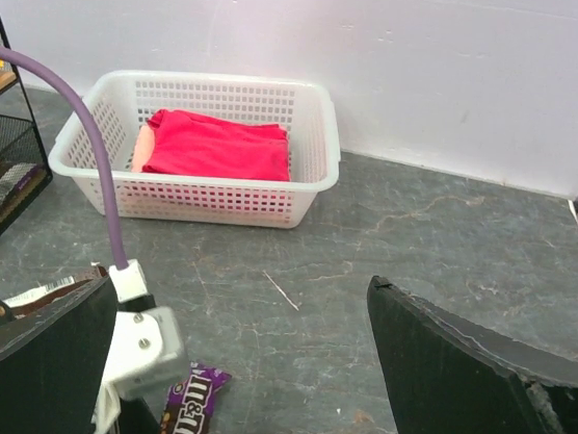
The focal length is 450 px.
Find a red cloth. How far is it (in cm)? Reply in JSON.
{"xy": [209, 146], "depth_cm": 64.2}
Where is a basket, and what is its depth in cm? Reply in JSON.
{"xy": [245, 99], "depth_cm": 70.2}
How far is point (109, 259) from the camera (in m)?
0.560
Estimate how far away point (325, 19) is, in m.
0.638
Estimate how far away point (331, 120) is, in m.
0.609
